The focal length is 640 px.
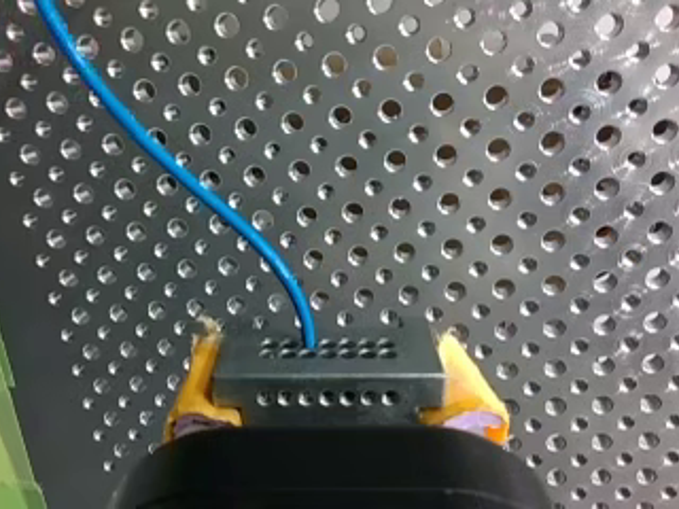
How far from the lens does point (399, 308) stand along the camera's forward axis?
0.286m

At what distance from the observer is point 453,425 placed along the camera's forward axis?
0.374ft

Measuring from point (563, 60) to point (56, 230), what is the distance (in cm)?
22.9

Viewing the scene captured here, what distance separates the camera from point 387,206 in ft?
0.887

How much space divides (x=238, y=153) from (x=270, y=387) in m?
0.175

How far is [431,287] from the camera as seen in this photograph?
0.922 feet

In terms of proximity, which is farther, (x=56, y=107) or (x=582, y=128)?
(x=56, y=107)

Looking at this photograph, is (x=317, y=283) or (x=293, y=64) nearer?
(x=293, y=64)

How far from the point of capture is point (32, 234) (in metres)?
0.296

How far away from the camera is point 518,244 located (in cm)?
26.9

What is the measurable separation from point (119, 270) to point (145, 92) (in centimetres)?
8.4

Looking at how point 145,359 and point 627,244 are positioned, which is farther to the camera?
point 145,359

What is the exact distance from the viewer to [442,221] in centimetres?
27.0

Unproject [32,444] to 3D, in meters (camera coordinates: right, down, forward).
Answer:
(-0.168, 0.104, 0.344)

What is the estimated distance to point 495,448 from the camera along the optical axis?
8.4 centimetres

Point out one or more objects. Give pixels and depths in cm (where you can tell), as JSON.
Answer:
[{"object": "black connector", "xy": [332, 372], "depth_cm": 11.2}, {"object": "perforated table", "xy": [552, 213], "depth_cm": 26.3}, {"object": "blue cable", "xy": [192, 181]}]

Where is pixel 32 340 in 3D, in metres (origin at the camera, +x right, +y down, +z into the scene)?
(-0.155, 0.044, 0.319)

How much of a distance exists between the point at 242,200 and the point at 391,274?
0.239 ft
